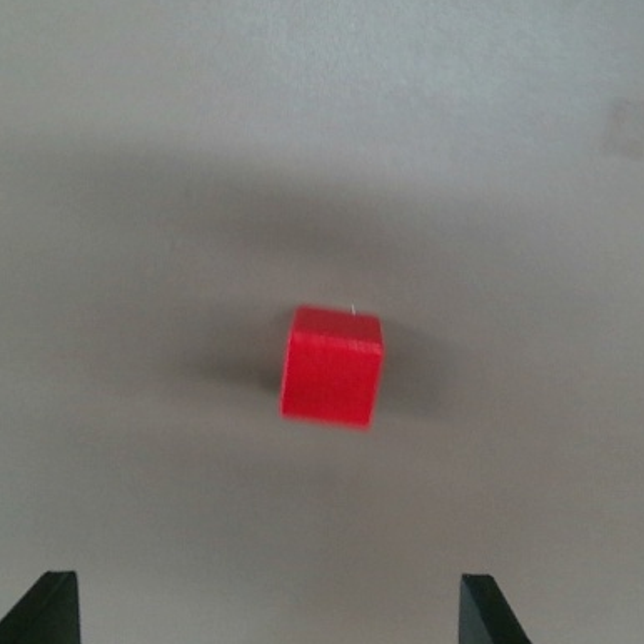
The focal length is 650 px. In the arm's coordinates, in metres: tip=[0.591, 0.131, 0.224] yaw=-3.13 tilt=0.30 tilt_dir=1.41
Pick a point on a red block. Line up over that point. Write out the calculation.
Red block: at (334, 352)
Where the gripper would land: (308, 335)
Gap right in the picture ≈ 0.013 m
Gap up in the picture ≈ -0.008 m
Picture right, in the arm's axes = (cos(yaw), sin(yaw)) = (cos(-3.13), sin(-3.13)) = (-1.000, -0.012)
Picture up, in the arm's axes = (-sin(yaw), cos(yaw)) = (0.012, -1.000)
Move = gap right * picture right + gap up * picture up = 0.013 * (-1.000, -0.012) + (-0.008) * (0.012, -1.000) = (-0.013, 0.008) m
Goal = tip + move = (0.591, 0.131) + (-0.013, 0.008) = (0.578, 0.139) m
Length of the move = sqrt((-0.013)^2 + 0.008^2) = 0.015 m
Already lined up (within 0.02 m)? 0.015 < 0.02, so yes
